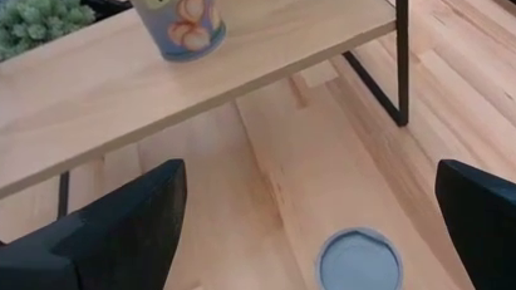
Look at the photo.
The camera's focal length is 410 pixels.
- what in-plane offset gets the end effector aligned with the blue-grey-topped can in the wrist cam view
Answer in a sentence.
- To line the gripper up with the blue-grey-topped can, it should move 50 millimetres to the right and 170 millimetres down.
- Tell me the distance from the camera to the blue-grey-topped can. Answer in a sentence.
- From the look of it, the blue-grey-topped can is 306 millimetres from the camera.
